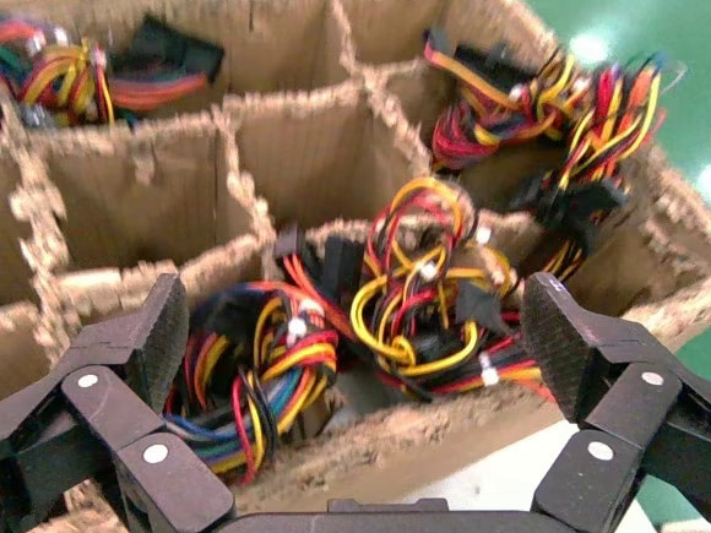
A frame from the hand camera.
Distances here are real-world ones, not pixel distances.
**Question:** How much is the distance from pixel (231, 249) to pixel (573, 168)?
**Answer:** Just about 6.5 in.

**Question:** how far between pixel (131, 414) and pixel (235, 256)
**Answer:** Somewhere around 5.7 in.

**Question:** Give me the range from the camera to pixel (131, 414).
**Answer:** Roughly 3.5 in from the viewpoint.

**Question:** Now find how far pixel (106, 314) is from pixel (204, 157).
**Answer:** I'd say 4.2 in.

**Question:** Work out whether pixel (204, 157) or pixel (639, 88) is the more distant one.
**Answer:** That's pixel (204, 157).

